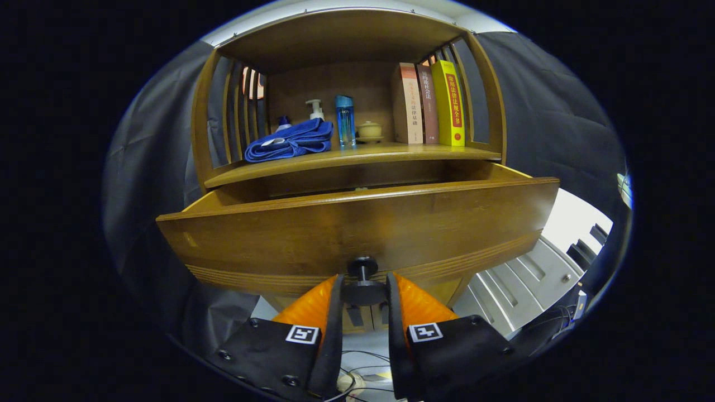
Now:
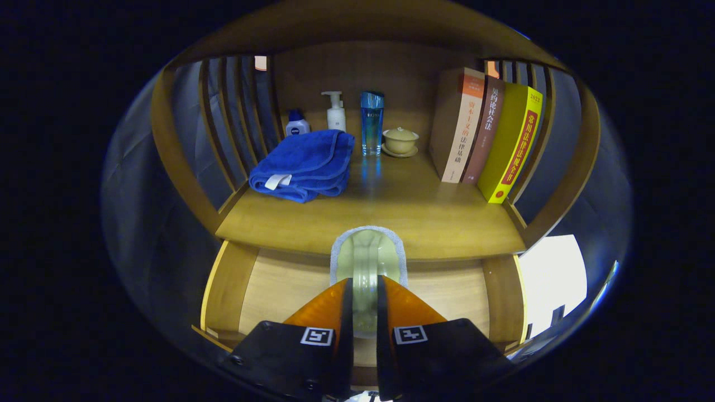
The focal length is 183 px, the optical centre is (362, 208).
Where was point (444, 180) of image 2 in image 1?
[411, 142]
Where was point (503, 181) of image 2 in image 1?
[453, 124]
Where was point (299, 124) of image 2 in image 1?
[286, 127]
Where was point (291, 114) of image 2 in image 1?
[280, 120]
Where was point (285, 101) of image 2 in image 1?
[276, 113]
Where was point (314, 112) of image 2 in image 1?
[298, 119]
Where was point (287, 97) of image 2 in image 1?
[278, 110]
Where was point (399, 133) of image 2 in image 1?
[367, 123]
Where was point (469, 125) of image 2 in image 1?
[414, 97]
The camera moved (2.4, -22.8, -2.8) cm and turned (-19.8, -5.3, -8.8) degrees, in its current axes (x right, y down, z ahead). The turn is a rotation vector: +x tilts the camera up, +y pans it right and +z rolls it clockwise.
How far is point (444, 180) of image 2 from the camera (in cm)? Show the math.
In image 1: (411, 142)
Lens distortion: too large to triangulate
Estimated depth ≈ 35.0 cm
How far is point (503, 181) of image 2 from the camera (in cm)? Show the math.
In image 1: (453, 124)
Lens distortion: too large to triangulate
Estimated depth ≈ 25.6 cm
